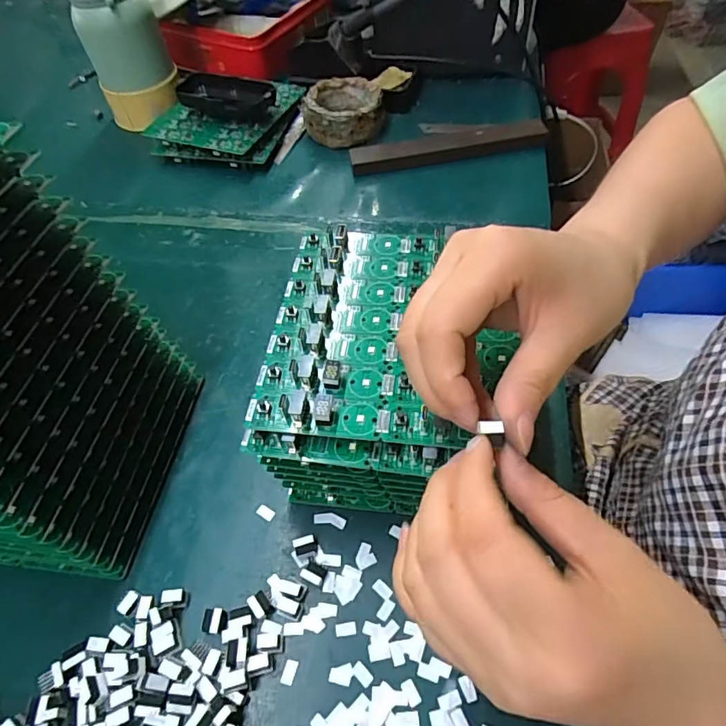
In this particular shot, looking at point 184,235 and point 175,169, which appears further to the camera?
point 175,169

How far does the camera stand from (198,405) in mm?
370

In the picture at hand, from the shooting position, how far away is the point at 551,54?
127.0cm

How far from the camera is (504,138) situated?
0.525m

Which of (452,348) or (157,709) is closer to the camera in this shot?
(452,348)

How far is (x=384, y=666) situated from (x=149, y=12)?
0.639 meters

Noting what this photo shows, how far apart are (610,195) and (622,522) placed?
0.218 m

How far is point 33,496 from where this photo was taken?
25.0 centimetres

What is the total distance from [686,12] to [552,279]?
9.156ft

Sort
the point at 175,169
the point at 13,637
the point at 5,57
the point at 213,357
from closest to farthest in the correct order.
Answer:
1. the point at 13,637
2. the point at 213,357
3. the point at 175,169
4. the point at 5,57

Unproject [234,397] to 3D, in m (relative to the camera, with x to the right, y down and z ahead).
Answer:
(-0.096, 0.026, 0.372)

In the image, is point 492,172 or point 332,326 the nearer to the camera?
point 332,326

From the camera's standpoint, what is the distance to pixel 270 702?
25.7cm

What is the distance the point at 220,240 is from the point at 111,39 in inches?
10.52

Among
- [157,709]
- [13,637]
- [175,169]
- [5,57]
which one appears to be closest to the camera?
[157,709]

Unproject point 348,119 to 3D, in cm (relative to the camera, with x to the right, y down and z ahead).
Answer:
(-1.5, -26.1, 53.4)

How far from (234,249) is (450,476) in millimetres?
363

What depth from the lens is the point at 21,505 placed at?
0.246m

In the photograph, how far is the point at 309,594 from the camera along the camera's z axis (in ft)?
0.942

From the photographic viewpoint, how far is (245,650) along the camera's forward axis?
261mm

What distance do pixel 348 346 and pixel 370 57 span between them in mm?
500

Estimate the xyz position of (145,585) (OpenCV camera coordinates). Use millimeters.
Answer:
(-128, 131, 293)

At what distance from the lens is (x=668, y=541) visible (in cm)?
22.6
